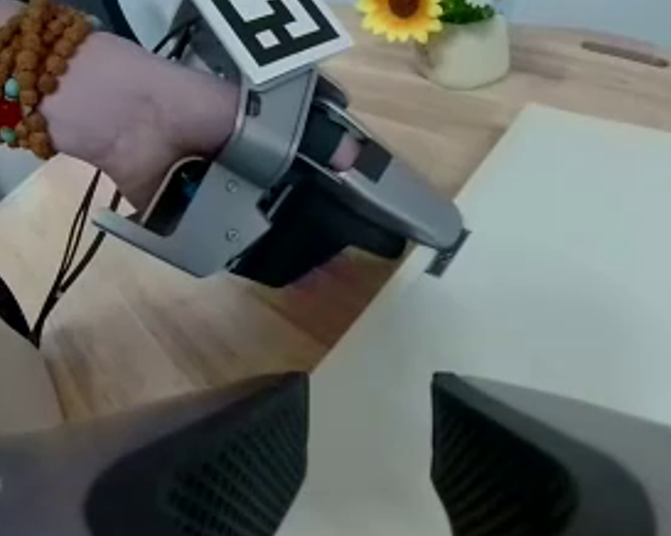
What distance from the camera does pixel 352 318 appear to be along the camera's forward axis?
0.845ft

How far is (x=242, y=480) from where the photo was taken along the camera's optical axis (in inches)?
3.39

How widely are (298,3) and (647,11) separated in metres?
0.811

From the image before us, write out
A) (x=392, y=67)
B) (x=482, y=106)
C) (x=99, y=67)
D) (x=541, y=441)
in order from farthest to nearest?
(x=392, y=67), (x=482, y=106), (x=99, y=67), (x=541, y=441)

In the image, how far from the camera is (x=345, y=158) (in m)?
0.179

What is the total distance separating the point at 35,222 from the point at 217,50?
445 mm

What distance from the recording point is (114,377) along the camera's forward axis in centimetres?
27.8

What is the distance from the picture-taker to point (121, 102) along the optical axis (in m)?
0.143

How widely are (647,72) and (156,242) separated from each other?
0.533 meters

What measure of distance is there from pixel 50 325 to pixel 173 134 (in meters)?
0.293

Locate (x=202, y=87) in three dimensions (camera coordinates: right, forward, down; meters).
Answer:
(-0.062, 0.150, -0.079)

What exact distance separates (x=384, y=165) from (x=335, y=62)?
0.382 meters

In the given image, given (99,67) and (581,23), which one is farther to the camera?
(581,23)

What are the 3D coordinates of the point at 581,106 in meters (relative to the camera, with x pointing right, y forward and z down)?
(0.259, 0.313, -0.162)

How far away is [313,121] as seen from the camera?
0.172 meters

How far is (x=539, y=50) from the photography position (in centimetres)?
38.4

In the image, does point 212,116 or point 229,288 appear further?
point 229,288

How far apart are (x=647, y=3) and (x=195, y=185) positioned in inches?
34.79

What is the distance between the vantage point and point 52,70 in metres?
0.128

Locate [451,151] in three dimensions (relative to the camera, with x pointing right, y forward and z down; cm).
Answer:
(10.9, 32.5, -10.9)

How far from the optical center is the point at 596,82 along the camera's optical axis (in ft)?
1.074

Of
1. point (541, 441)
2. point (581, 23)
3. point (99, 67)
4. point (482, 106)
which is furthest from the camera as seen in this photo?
point (581, 23)

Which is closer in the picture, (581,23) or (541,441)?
(541,441)
